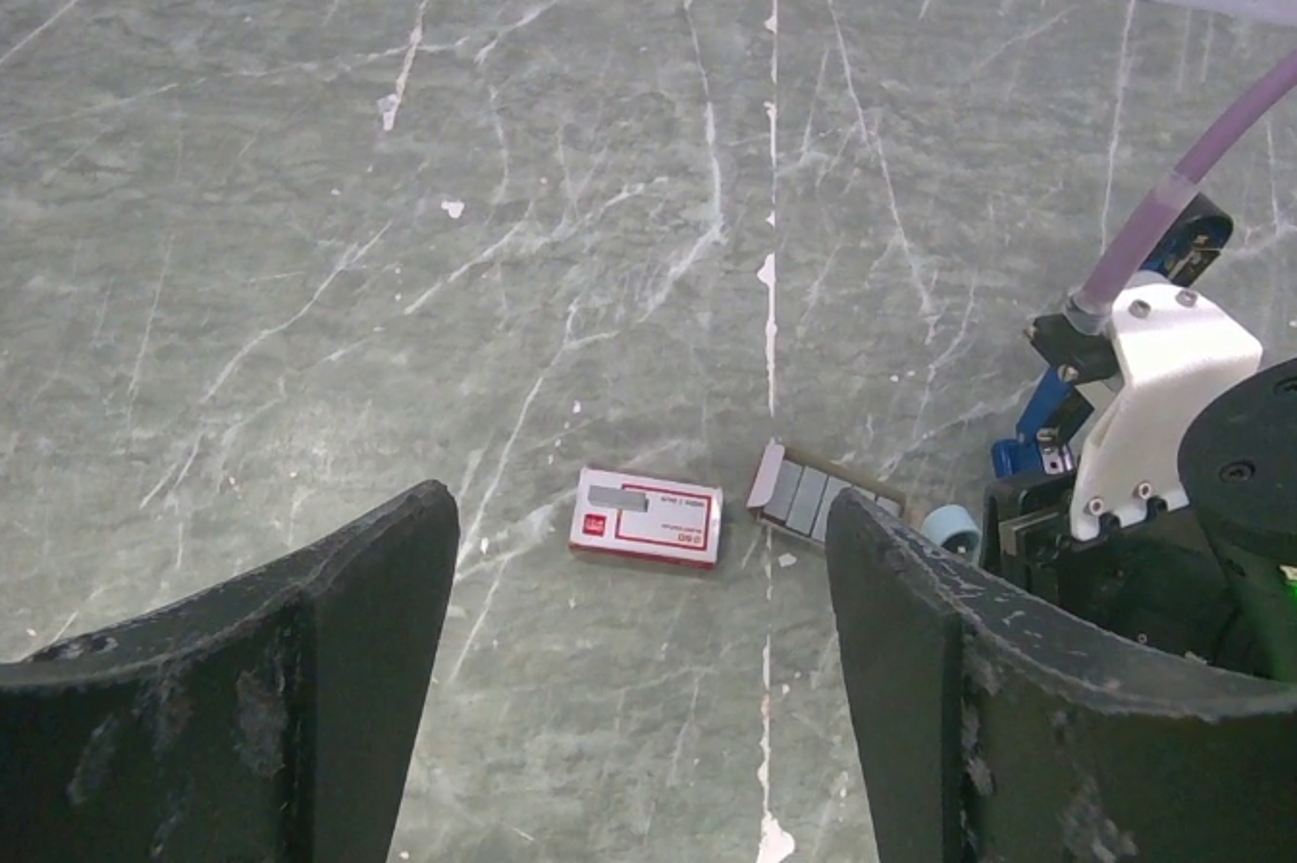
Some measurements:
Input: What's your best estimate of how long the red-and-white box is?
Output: 0.069 m
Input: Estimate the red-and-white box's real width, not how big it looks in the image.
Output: 0.037 m
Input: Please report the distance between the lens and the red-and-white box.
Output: 0.390 m
